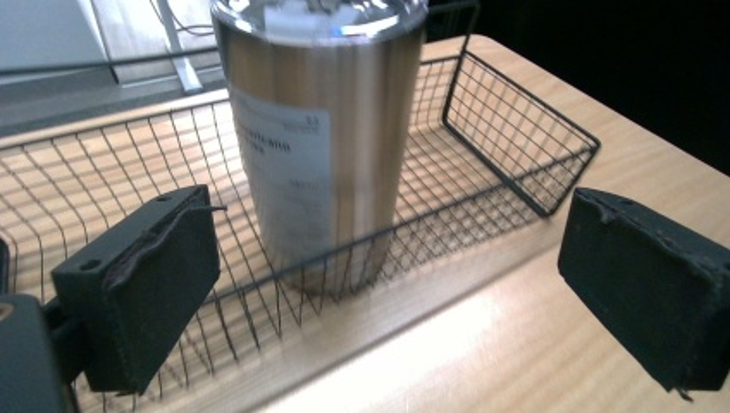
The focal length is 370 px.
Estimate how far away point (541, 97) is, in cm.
44.2
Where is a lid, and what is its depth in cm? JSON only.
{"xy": [322, 28], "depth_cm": 12.7}
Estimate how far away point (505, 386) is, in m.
0.216
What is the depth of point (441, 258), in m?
0.274
